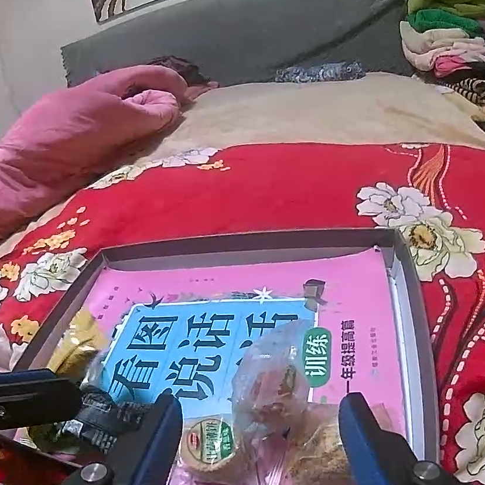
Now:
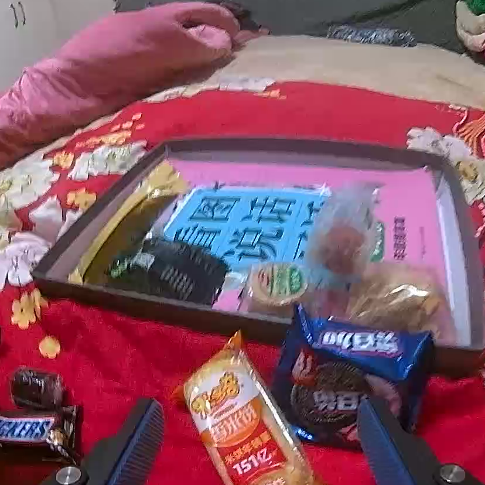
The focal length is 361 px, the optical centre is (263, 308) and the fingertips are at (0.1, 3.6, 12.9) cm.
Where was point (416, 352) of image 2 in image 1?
out of view
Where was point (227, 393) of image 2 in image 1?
out of view
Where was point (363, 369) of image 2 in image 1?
out of view
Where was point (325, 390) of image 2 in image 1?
out of view
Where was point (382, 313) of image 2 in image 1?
[319, 473]
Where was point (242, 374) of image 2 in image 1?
out of view
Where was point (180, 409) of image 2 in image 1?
out of view
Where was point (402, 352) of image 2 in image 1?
out of view
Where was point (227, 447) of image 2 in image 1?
out of view
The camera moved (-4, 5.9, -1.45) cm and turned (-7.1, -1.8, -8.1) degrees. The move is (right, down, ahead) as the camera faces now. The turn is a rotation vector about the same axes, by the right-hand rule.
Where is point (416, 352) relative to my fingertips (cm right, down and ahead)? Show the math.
In image 1: out of view, so can't triangulate
Depth by eye ≈ 14.0 cm
Right of the camera ≈ 6.4 cm
Down from the camera ≈ 1.8 cm
Offset = (right, down, depth) - fingertips = (6.4, 1.8, 14.0) - (0.1, 3.6, 12.9) = (6.3, -1.8, 1.1) cm
Would the fingertips close on that exact spot? no
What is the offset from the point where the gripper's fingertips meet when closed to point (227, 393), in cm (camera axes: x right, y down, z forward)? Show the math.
In image 1: out of view, so can't triangulate
Depth by eye ≈ 16.3 cm
Right of the camera = (x - centre x) · depth / focal length = (227 - 263) · 16.3 / 361 = -1.6 cm
Down from the camera = (y - centre y) · depth / focal length = (393 - 308) · 16.3 / 361 = 3.8 cm
Offset = (right, down, depth) - fingertips = (-1.6, 3.8, 16.3) - (0.1, 3.6, 12.9) = (-1.7, 0.2, 3.4) cm
Would the fingertips close on that exact spot? no
